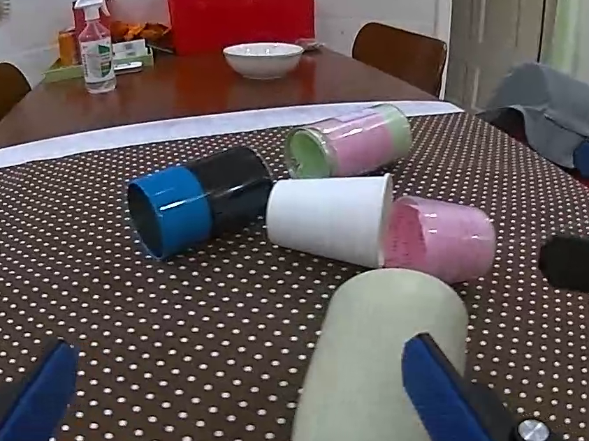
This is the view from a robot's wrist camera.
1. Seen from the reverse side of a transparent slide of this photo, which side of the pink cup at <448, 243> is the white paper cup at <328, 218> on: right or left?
Right
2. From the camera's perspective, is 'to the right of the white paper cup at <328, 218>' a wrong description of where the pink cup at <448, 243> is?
No
